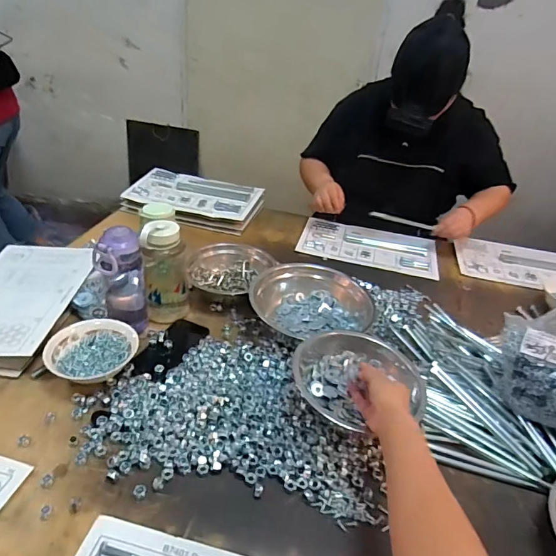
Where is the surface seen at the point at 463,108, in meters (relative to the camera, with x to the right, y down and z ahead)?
(0.526, -0.483, 1.261)

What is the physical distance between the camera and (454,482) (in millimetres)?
666

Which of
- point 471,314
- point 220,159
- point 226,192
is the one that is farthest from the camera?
point 220,159

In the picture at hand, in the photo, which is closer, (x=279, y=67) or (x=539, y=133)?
(x=539, y=133)

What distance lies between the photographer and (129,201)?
4.382ft

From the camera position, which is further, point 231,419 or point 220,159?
point 220,159

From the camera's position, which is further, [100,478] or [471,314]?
[471,314]

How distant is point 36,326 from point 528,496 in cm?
84.8

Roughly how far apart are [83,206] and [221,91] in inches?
40.25

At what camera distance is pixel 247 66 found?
235.2 centimetres

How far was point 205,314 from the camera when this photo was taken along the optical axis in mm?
943

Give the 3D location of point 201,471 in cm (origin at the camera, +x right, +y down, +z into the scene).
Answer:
(-10.8, 27.3, 62.7)

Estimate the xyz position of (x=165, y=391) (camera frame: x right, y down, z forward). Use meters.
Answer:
(-0.183, 0.185, 0.721)

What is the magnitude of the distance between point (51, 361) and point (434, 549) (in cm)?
63.3

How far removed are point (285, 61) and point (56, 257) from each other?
1795mm

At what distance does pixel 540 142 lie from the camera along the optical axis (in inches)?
69.38

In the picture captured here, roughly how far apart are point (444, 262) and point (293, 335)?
583 mm

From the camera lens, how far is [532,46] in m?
1.692

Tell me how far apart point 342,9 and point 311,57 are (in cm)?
26.2

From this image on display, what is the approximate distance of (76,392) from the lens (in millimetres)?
733

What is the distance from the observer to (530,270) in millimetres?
1223

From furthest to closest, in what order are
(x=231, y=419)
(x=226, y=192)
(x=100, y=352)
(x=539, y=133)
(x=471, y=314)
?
(x=539, y=133) > (x=226, y=192) > (x=471, y=314) > (x=100, y=352) > (x=231, y=419)

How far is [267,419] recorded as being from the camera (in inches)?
26.94
